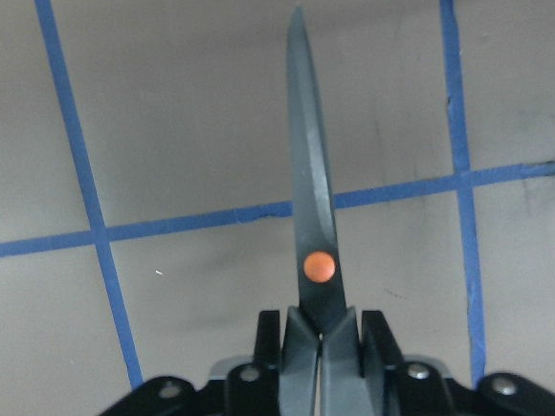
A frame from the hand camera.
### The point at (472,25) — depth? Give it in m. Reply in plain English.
In camera coordinates, the point at (472,25) has a depth of 0.265m.

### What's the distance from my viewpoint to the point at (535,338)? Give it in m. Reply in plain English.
The point at (535,338) lies at roughly 0.296m from the camera.

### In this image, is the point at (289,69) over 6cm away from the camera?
Yes.

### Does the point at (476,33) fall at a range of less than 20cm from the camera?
No.

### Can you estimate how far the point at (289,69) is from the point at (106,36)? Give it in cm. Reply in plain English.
The straight-line distance between the point at (106,36) and the point at (289,69) is 18.9cm.

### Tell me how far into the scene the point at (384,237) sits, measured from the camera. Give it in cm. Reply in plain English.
From the lens, the point at (384,237) is about 28.9cm away.

